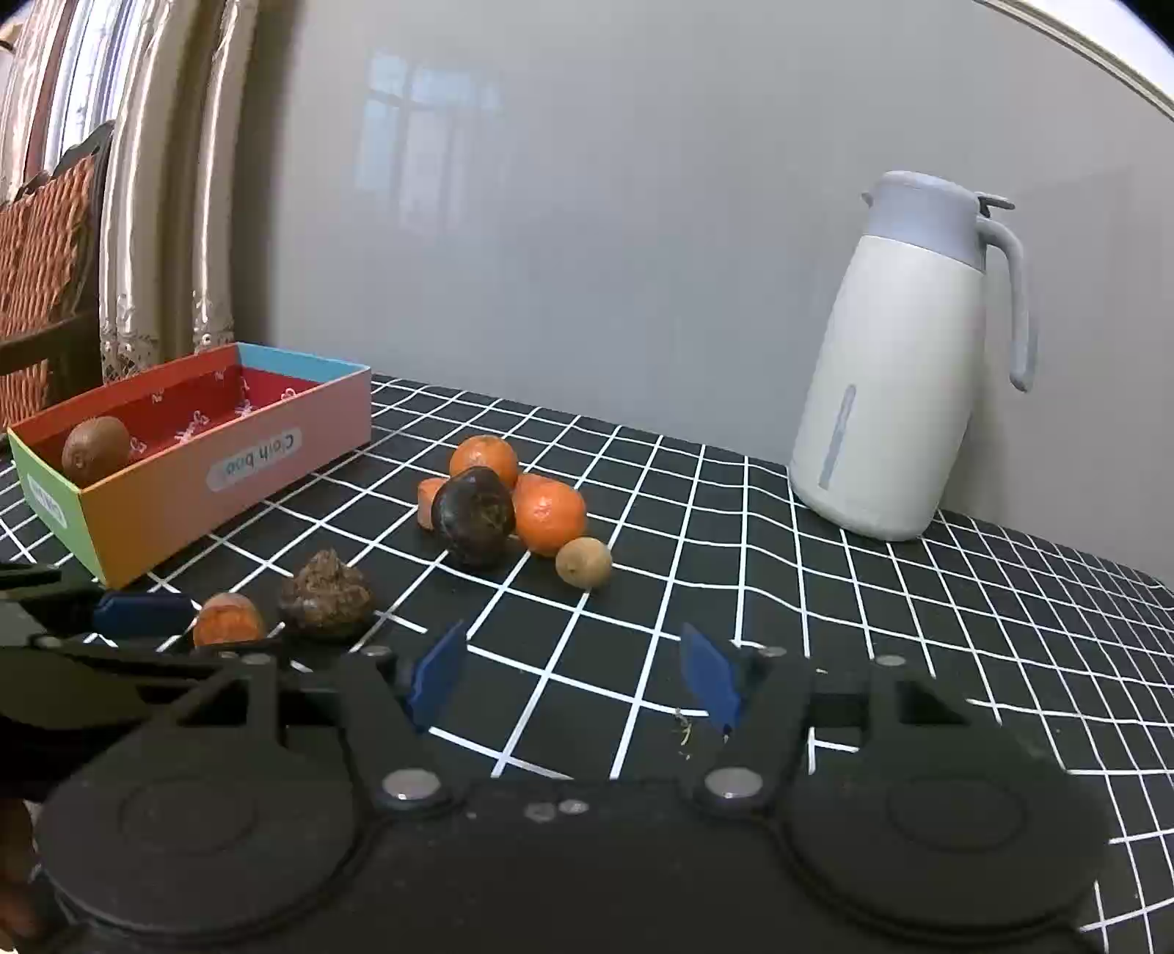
Q1. Looking at the small tan round fruit located at column 585, row 561, how wide is it?
A1. 2.7 cm

Q2. Using depth, how far is the small tan round fruit located at column 585, row 561 from the glossy dark fruit located at column 475, row 505?
A2. 6.1 cm

